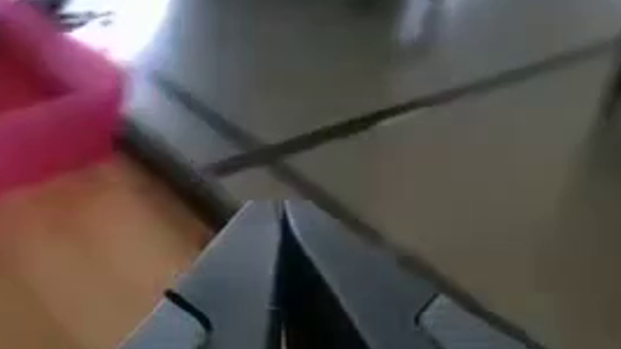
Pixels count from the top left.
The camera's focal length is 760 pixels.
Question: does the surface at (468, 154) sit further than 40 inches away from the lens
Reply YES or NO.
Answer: YES

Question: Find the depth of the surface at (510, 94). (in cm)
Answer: The camera is 292.8 centimetres from the surface at (510, 94).

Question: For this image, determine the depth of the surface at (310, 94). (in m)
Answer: Looks like 2.646 metres.

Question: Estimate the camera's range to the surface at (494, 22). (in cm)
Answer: Roughly 359.7 centimetres.

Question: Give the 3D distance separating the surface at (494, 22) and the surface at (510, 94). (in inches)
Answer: Close to 31.2 inches.

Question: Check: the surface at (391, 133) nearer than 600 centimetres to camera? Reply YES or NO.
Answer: YES

